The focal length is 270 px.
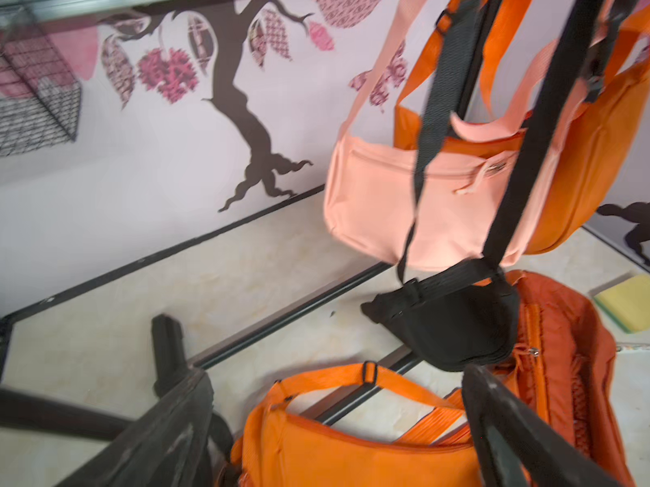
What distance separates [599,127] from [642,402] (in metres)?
0.415

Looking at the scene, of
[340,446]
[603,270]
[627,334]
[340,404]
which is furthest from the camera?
[603,270]

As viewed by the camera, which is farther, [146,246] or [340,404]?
[146,246]

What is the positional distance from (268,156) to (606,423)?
0.697 m

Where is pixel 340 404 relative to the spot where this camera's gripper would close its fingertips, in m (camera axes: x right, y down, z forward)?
(0.020, 0.173, 0.309)

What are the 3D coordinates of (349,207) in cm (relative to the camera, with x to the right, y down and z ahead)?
(3.0, -4.1, 32.0)

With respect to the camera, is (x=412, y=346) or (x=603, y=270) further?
(x=603, y=270)

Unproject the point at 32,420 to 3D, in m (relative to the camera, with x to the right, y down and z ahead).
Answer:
(-0.212, 0.120, 0.209)

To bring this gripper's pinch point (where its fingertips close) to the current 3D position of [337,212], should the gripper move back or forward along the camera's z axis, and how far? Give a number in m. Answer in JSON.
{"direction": "forward", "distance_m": 0.215}

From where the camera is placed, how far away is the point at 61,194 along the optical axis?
474mm

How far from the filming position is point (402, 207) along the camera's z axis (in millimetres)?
327

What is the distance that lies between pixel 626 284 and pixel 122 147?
0.942m

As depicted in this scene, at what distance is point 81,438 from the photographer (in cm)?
25.2

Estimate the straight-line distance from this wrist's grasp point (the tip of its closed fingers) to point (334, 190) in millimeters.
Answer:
233

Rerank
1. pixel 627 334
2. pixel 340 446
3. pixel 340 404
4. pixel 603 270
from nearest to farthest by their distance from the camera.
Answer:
pixel 340 446, pixel 340 404, pixel 627 334, pixel 603 270

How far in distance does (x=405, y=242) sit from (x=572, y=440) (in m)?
0.337

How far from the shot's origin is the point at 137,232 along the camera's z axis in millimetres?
581

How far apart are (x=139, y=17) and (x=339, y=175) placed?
369 millimetres

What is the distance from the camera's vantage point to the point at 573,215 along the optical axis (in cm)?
29.2

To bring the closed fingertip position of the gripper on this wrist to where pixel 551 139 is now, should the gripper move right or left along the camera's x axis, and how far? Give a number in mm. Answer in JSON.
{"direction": "right", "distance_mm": 156}

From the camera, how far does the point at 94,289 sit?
0.563 m

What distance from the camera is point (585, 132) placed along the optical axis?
9.97 inches

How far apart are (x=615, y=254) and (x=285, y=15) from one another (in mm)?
795

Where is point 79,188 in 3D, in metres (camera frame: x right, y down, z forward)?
(-0.425, -0.090, 0.481)

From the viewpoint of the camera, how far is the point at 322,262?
0.576 metres

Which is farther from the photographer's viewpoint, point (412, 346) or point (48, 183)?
point (48, 183)

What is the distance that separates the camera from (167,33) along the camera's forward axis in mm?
409
